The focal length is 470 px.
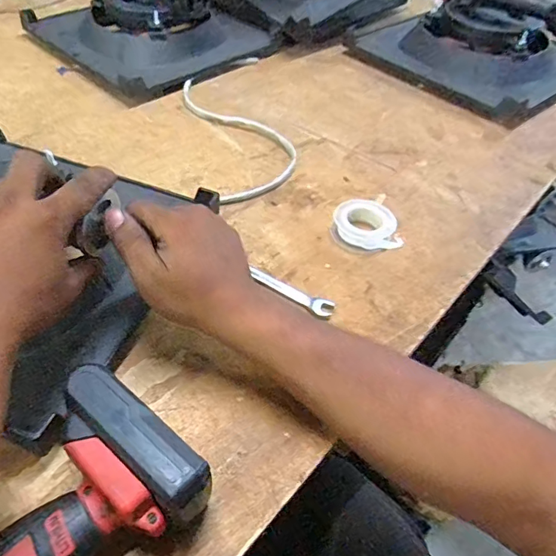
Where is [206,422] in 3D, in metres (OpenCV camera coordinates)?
(-0.055, 0.109, 0.338)

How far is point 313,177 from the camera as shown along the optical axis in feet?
1.923

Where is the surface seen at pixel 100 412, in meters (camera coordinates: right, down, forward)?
(-0.103, 0.077, 0.252)

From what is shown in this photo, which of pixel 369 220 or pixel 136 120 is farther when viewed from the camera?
pixel 136 120

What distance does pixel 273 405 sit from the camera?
1.178 feet

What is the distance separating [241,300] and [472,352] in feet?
4.640

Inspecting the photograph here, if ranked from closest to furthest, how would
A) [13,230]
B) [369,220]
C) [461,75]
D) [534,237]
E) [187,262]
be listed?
[13,230] → [187,262] → [369,220] → [461,75] → [534,237]

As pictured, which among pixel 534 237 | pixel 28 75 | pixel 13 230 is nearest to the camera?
pixel 13 230

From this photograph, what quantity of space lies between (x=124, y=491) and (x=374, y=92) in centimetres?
67.7

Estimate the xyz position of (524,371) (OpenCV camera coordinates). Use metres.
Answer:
(0.504, 0.202, 1.051)

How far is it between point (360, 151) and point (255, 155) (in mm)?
134

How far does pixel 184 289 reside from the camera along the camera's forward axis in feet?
1.030

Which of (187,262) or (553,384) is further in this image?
(553,384)

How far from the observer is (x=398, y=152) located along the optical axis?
641mm

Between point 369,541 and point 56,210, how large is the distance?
43.4 centimetres

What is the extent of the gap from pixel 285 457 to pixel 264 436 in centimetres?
2.1

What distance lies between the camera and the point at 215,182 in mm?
558

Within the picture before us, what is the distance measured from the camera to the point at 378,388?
0.315 meters

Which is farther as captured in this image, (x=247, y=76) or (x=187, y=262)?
(x=247, y=76)

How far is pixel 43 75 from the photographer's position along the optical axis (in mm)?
682

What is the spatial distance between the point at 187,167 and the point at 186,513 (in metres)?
0.409

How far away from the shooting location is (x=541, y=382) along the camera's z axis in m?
1.000

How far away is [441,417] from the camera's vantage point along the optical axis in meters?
0.310
